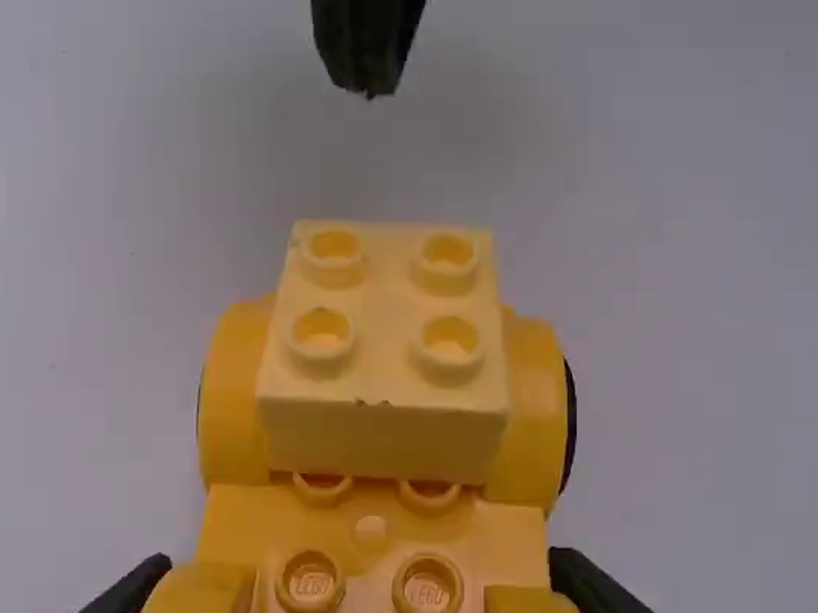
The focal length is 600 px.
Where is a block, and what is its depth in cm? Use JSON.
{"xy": [383, 439], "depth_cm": 7.7}
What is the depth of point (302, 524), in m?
0.085
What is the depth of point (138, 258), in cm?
14.3
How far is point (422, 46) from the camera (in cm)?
19.8
